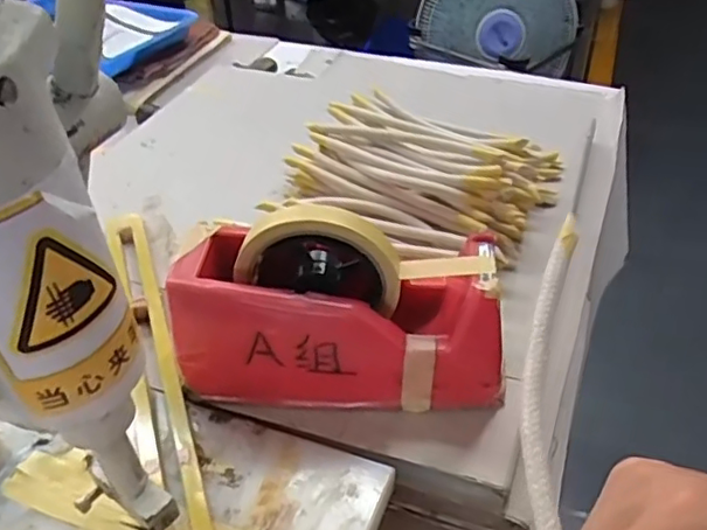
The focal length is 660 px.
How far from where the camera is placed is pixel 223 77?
30.52 inches

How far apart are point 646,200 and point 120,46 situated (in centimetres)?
122.1

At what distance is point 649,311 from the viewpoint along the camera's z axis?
1.732 meters

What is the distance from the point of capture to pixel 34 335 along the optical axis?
8.86 inches

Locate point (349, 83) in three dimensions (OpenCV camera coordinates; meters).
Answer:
(-0.003, -0.191, 0.698)

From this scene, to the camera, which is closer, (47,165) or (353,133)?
(47,165)

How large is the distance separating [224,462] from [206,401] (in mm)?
49

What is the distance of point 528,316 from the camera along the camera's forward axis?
1.553 feet

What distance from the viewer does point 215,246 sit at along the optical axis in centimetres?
40.2

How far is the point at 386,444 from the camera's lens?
40.0 centimetres

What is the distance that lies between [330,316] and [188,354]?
9.4 centimetres

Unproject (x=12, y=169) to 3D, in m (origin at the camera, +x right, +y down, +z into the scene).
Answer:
(-0.096, -0.027, 0.193)

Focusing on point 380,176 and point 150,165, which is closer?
point 380,176

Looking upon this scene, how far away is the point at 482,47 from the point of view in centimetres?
164.9

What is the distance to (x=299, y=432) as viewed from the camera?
1.350ft

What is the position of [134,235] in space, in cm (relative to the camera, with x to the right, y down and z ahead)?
(-17.5, -2.4, 54.4)

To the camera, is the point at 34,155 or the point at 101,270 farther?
the point at 101,270

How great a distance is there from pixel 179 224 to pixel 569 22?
136.6cm

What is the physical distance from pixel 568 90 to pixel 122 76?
0.536m

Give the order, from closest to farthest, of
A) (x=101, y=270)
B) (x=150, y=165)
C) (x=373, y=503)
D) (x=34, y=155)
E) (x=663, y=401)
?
(x=34, y=155), (x=101, y=270), (x=373, y=503), (x=150, y=165), (x=663, y=401)

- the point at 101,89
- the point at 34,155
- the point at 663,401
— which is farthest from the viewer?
the point at 663,401

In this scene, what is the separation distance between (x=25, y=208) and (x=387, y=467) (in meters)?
0.259

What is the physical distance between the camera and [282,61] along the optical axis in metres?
0.914
